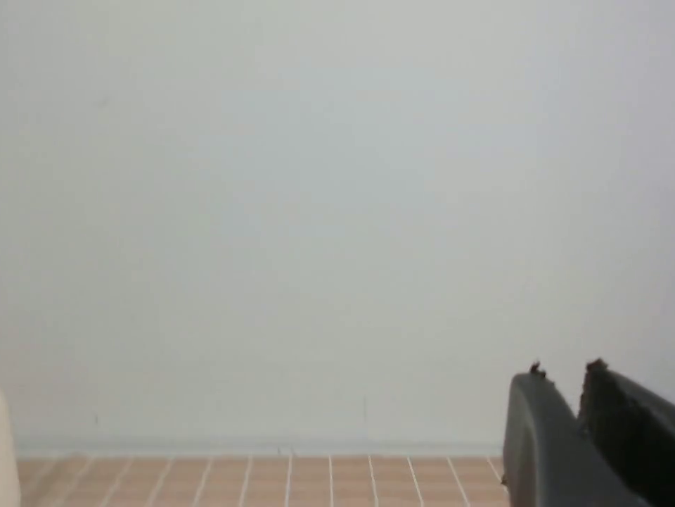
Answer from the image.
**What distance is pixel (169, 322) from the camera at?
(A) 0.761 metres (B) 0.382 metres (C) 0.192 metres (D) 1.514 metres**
(A) 0.761 metres

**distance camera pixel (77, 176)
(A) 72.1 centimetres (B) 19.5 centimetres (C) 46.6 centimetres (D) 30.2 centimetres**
(A) 72.1 centimetres

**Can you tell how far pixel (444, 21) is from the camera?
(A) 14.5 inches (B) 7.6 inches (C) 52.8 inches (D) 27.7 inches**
(D) 27.7 inches

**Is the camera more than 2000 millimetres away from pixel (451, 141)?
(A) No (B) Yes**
(A) No

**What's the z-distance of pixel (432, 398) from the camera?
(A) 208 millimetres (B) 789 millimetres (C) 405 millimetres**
(B) 789 millimetres

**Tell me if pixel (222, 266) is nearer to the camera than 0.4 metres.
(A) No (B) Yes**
(A) No

